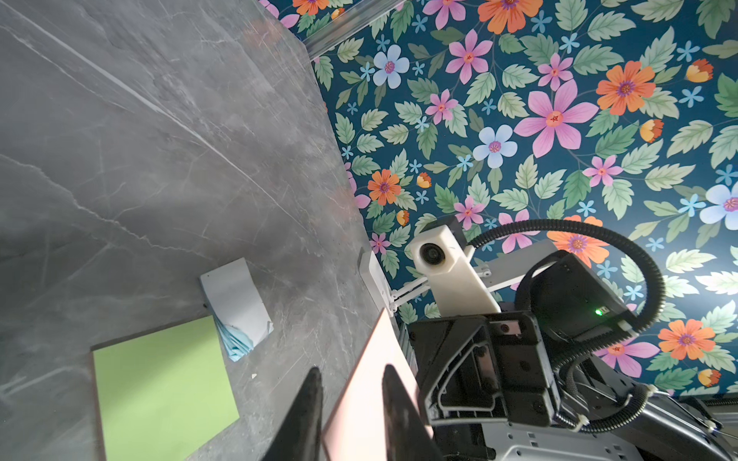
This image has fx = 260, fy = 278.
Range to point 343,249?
It's roughly 0.493 m from the lens.
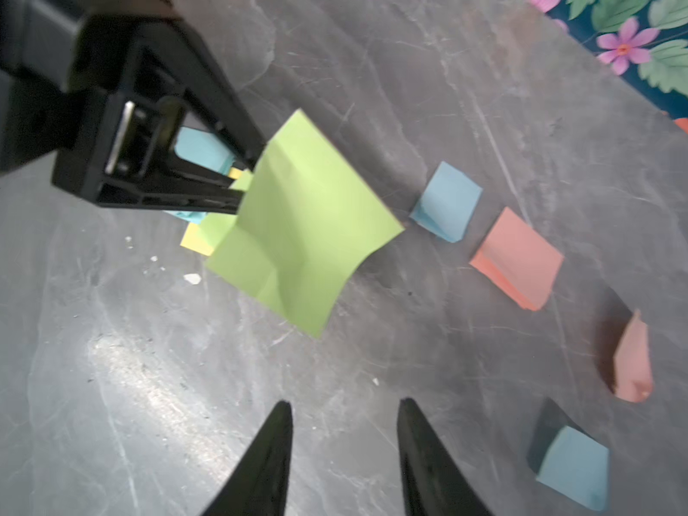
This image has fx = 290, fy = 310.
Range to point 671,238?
It's roughly 0.333 m from the lens.
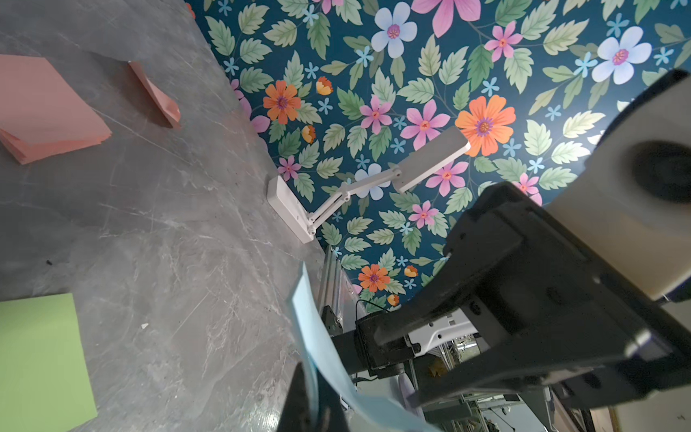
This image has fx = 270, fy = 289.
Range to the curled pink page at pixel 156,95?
It's roughly 0.306 m from the lens.
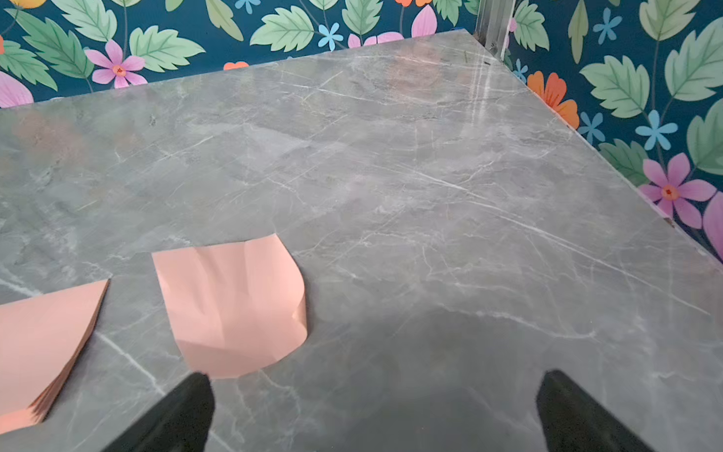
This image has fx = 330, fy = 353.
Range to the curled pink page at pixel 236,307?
It's roughly 0.188 m from the lens.
